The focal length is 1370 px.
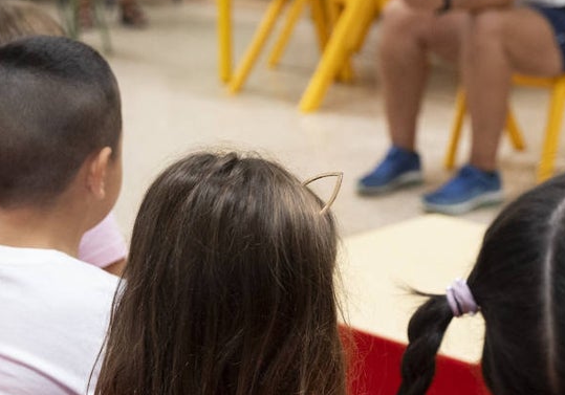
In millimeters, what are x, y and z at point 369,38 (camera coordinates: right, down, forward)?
(411, -753, 6427)

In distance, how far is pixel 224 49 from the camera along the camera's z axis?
5393 millimetres

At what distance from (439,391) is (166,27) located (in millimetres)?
5033

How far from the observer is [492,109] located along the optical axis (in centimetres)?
384

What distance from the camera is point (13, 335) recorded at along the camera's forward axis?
1.37m

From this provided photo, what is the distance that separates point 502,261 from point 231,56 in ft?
15.4

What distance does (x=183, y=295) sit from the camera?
108 cm

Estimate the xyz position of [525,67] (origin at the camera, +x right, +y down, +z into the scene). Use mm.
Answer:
(690, -368, 3846)

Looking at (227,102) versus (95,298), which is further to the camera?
(227,102)

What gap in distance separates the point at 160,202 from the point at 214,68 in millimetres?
4621

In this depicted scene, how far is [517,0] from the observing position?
384cm

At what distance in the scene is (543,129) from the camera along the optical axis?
4702 millimetres

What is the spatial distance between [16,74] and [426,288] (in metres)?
0.77

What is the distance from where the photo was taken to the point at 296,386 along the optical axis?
111cm

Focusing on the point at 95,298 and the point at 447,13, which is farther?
the point at 447,13

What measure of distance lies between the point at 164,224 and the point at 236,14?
6.12 m

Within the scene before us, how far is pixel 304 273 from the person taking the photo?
1.10 metres

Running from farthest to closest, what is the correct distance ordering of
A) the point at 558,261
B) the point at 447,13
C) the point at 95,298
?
the point at 447,13 → the point at 95,298 → the point at 558,261

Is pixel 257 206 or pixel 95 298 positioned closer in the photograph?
pixel 257 206

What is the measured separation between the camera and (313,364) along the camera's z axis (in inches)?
43.9

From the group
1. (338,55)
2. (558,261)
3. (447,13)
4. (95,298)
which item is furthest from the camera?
(338,55)

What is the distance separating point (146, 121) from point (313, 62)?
48.0 inches

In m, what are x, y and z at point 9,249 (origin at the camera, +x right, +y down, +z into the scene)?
(-0.28, 0.05, 1.43)
